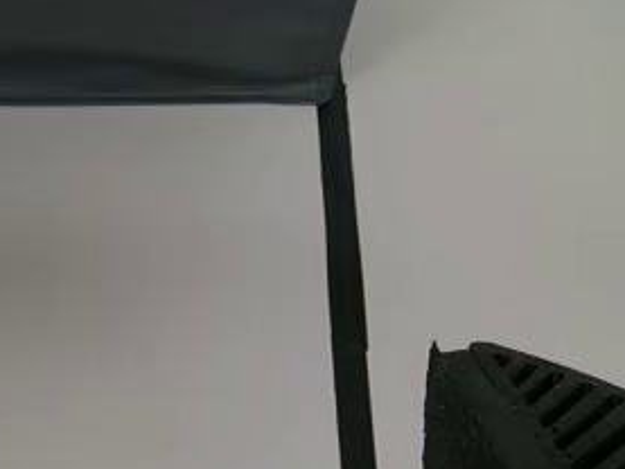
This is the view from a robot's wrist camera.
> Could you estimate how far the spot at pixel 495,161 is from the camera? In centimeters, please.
55.5 centimeters
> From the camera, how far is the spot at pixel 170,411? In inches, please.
17.4 inches
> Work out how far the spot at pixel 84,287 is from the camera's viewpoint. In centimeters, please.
46.9 centimeters
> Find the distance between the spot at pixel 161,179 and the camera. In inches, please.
20.1 inches
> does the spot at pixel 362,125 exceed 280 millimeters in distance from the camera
yes
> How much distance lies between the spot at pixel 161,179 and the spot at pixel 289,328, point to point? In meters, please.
0.116 meters
